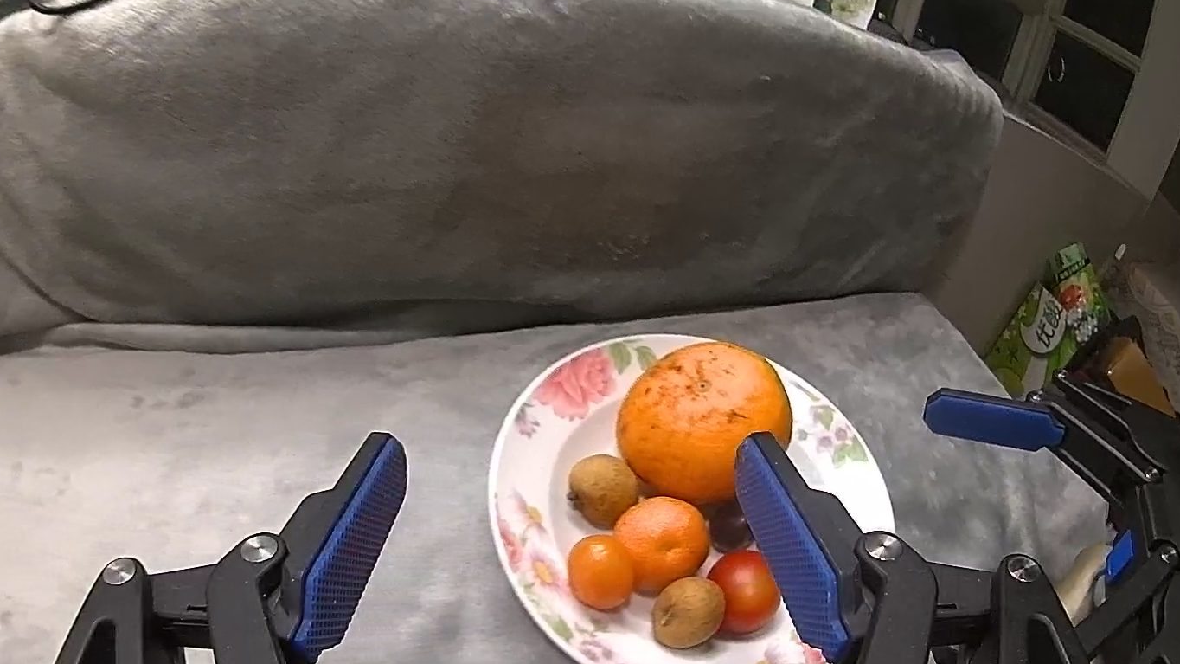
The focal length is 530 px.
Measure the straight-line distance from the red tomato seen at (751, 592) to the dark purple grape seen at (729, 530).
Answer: 3.9 cm
